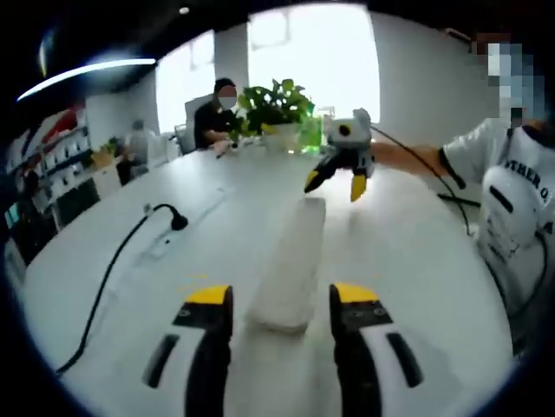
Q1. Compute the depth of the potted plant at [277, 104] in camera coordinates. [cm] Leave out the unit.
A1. 76.8

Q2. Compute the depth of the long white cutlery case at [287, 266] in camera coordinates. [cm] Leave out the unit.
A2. 20.0

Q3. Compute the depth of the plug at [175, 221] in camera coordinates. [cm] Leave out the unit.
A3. 30.1

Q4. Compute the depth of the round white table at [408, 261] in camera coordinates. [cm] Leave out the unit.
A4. 21.4

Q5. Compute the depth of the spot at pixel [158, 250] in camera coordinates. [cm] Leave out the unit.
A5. 25.3

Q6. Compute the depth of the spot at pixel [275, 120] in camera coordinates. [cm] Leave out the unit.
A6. 79.5

